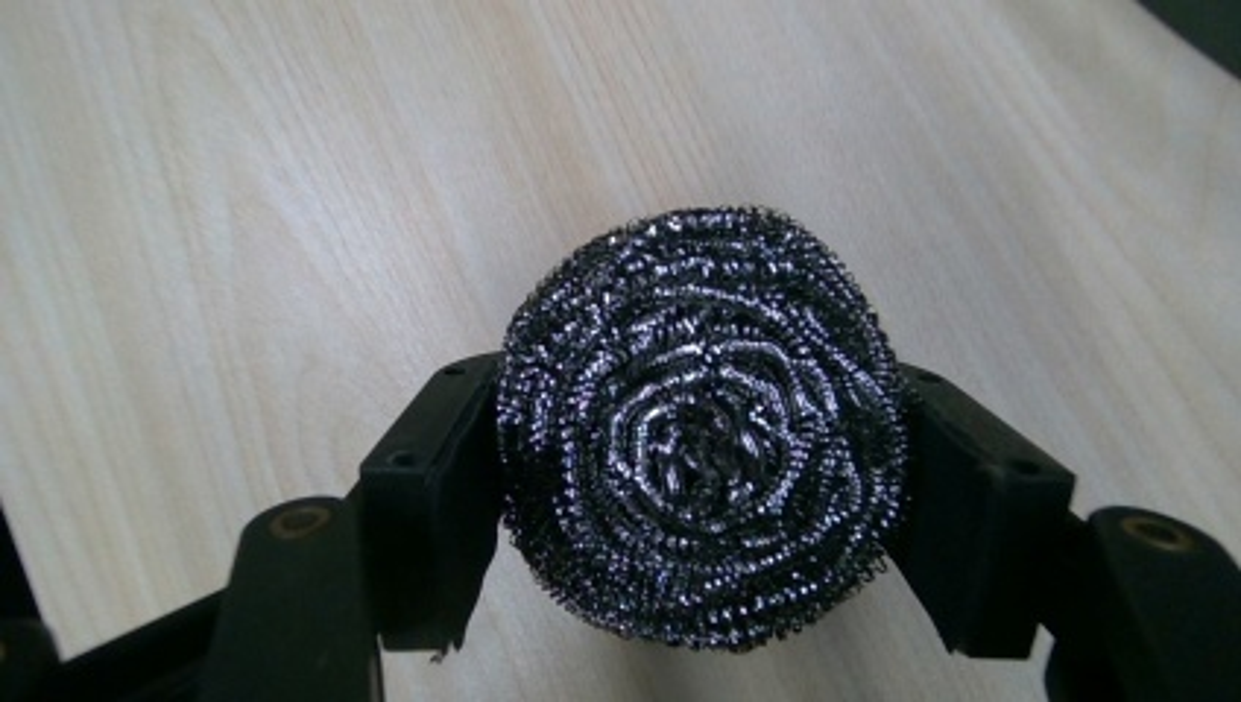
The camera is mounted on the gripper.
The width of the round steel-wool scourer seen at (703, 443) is 5 cm.
